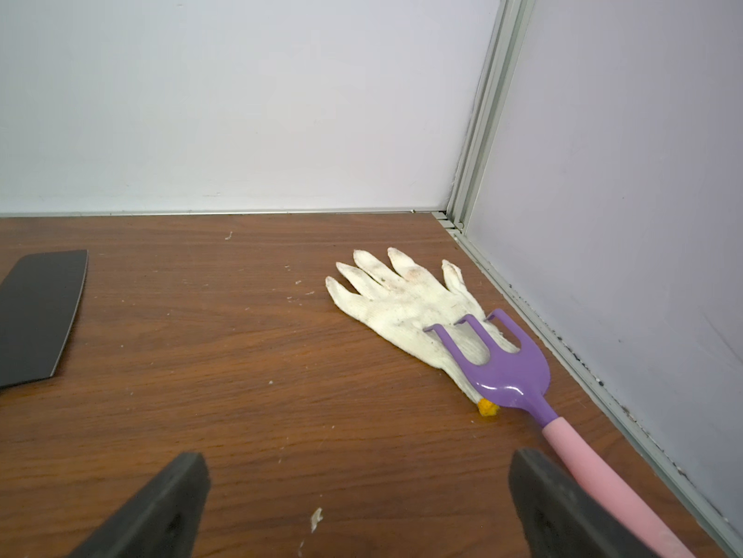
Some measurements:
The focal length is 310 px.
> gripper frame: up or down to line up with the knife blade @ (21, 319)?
Down
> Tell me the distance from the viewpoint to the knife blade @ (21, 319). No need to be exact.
266 millimetres
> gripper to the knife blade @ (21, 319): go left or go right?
Left
